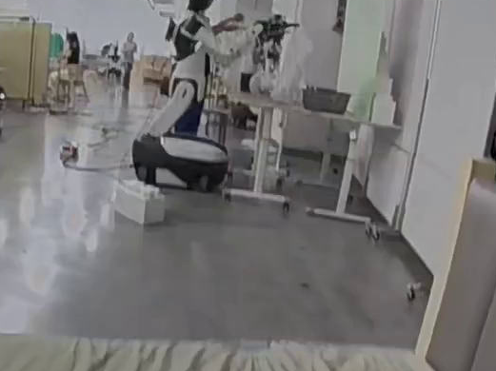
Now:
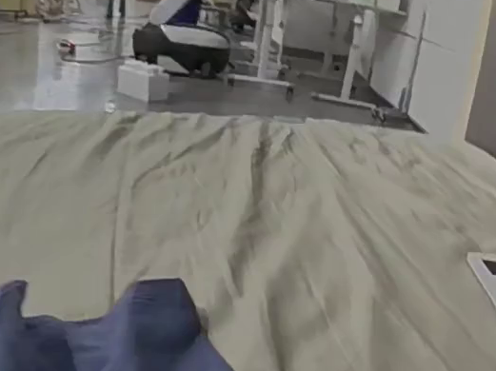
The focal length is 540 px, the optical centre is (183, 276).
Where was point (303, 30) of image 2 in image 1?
[301, 132]
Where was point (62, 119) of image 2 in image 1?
[37, 359]
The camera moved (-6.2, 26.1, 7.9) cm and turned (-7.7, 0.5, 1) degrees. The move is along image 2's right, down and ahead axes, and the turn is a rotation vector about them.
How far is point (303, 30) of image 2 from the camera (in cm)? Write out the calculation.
Match in image 1: (301, 132)
Lens distortion: too large to triangulate
Depth ≈ 479.8 cm
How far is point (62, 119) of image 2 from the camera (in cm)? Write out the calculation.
Match in image 1: (37, 359)
Lens distortion: too large to triangulate
Depth ≈ 76.9 cm
